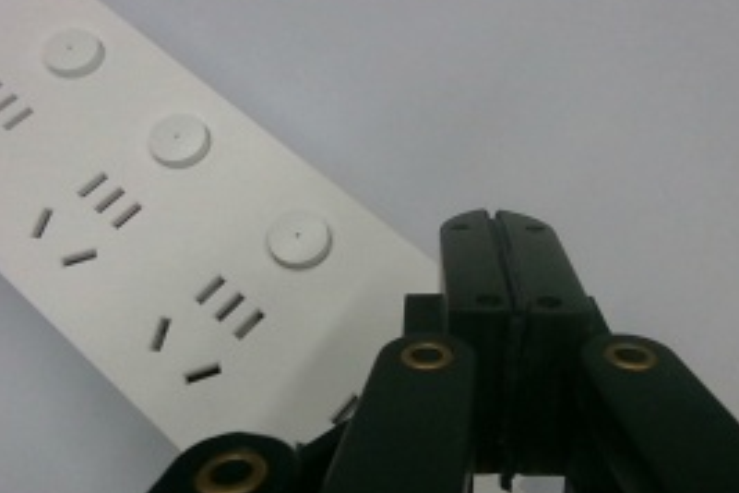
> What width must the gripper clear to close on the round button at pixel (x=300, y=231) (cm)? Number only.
1.4
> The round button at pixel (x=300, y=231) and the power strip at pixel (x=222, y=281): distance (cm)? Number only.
2.1
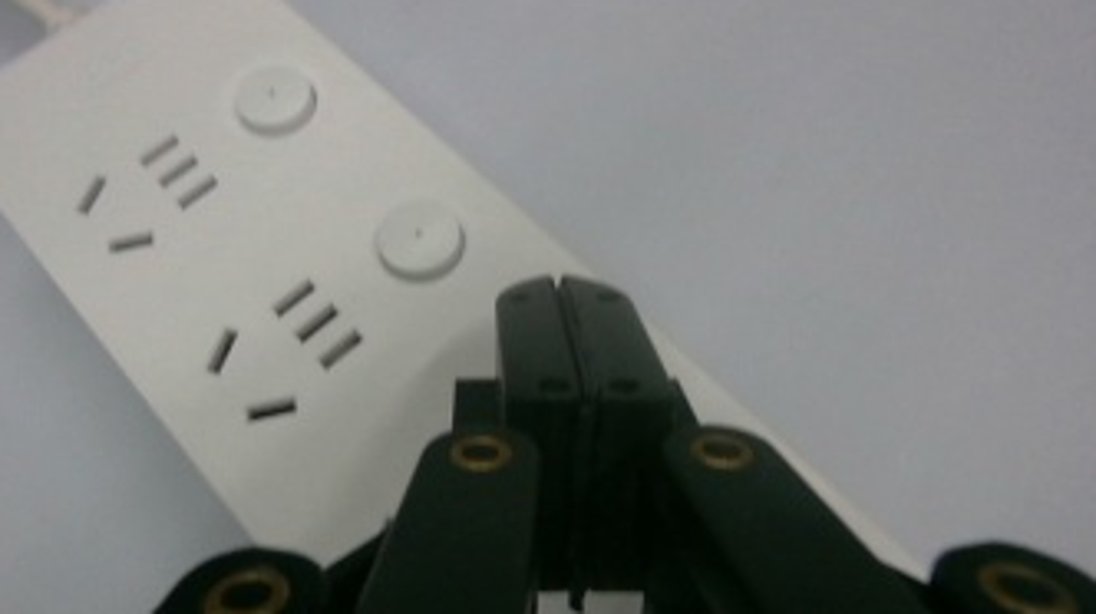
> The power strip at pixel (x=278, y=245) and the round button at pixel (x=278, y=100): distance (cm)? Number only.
3.0
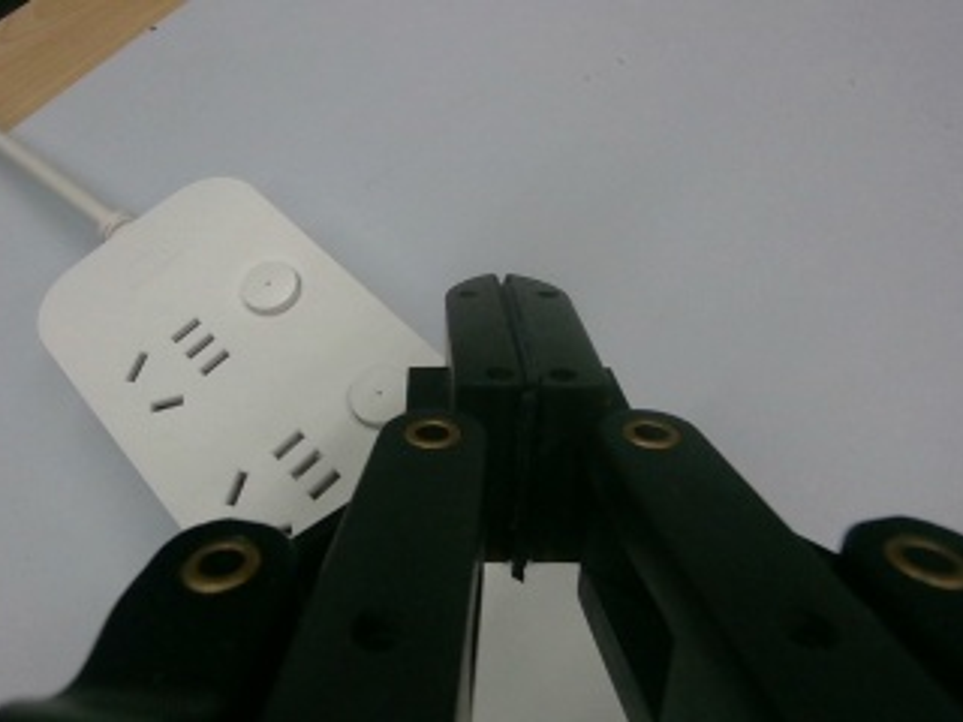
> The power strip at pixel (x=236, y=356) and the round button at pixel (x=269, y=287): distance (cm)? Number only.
1.9
